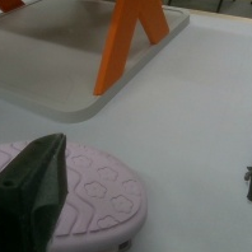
- Determine the distance from the spot at 191,43 to the spot at 152,112.
a. 8.6 cm
b. 13.8 cm
c. 5.4 cm
d. 3.4 cm
- b.
- What depth would a depth sensor at the camera report for the spot at 152,112?
a. 23.5 cm
b. 42.6 cm
c. 77.3 cm
- a.
- Estimate the distance from the camera to the spot at 118,51.
a. 12.0 cm
b. 23.8 cm
c. 8.5 cm
d. 16.9 cm
- b.
- Depth estimate for the spot at 229,29, please.
a. 35.2 cm
b. 17.7 cm
c. 139.8 cm
d. 70.2 cm
- a.
- What depth would a depth sensor at the camera report for the spot at 14,138?
a. 43.2 cm
b. 21.9 cm
- b.
- please estimate depth for the spot at 191,43
a. 56.7 cm
b. 32.8 cm
- b.
